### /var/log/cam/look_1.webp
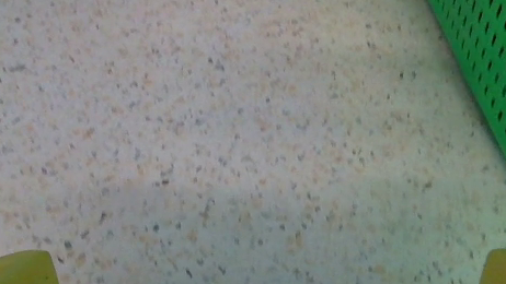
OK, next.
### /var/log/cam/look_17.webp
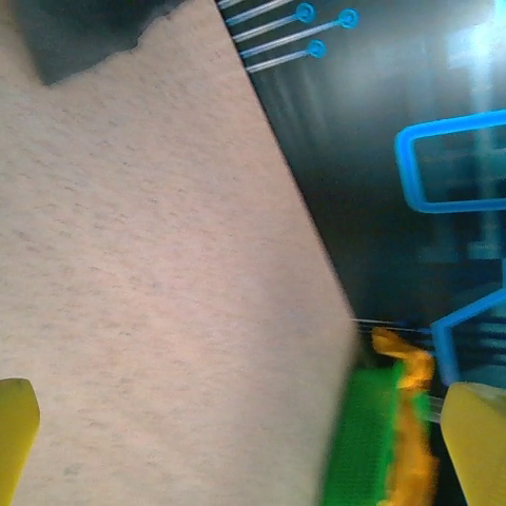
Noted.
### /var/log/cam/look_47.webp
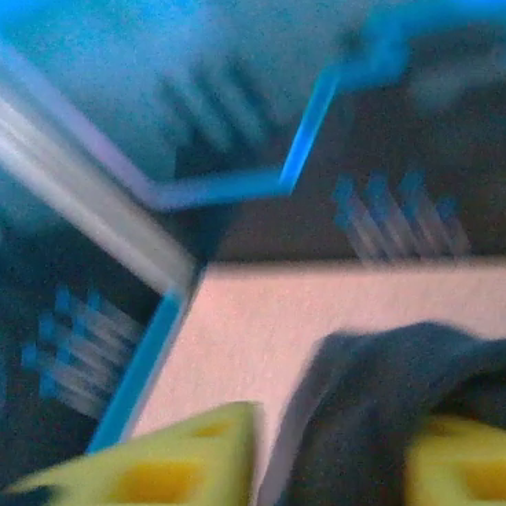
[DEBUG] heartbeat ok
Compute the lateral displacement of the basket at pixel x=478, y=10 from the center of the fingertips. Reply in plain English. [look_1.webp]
Relative to the jaws, the side-to-side position of the basket at pixel x=478, y=10 is 0.094 metres right.

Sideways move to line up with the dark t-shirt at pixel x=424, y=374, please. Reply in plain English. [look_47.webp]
The arm's lateral step to align the jaws with the dark t-shirt at pixel x=424, y=374 is 0.015 metres right.

